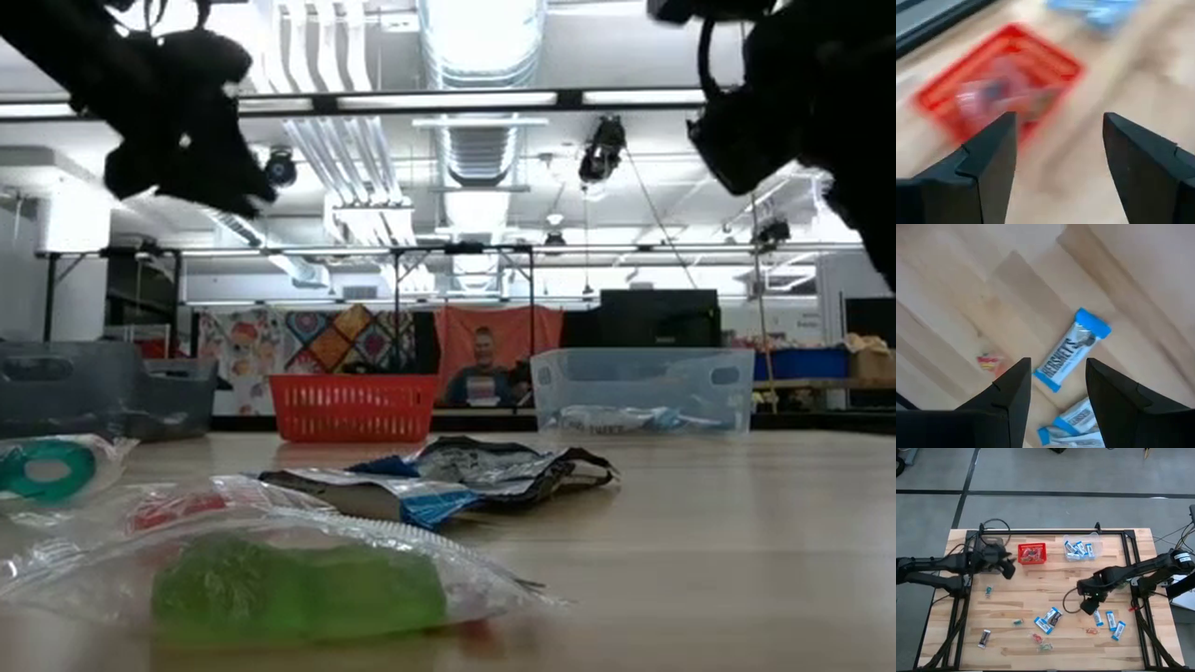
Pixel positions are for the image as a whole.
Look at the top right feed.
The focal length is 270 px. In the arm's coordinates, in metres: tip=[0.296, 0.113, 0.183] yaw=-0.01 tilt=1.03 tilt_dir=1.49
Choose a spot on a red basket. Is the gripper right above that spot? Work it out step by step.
Red basket: pixel (1005, 87)
Where the gripper would land: (1024, 221)
Gap right in the picture ≈ -0.028 m
Gap up in the picture ≈ 0.126 m
Picture right, in the arm's axes = (cos(yaw), sin(yaw)) = (cos(-0.01), sin(-0.01)) = (1.000, -0.010)
Picture up, in the arm's axes = (-sin(yaw), cos(yaw)) = (0.010, 1.000)
Move = gap right × picture right + gap up × picture up = -0.028 × (1.000, -0.010) + 0.126 × (0.010, 1.000) = (-0.027, 0.126) m
New position = tip + move = (0.296, 0.113) + (-0.027, 0.126) = (0.269, 0.239) m
Distance to move = √((-0.027)² + 0.126²) = 0.129 m
Lined up (within 0.02 m)? 0.129 ≥ 0.02, so no
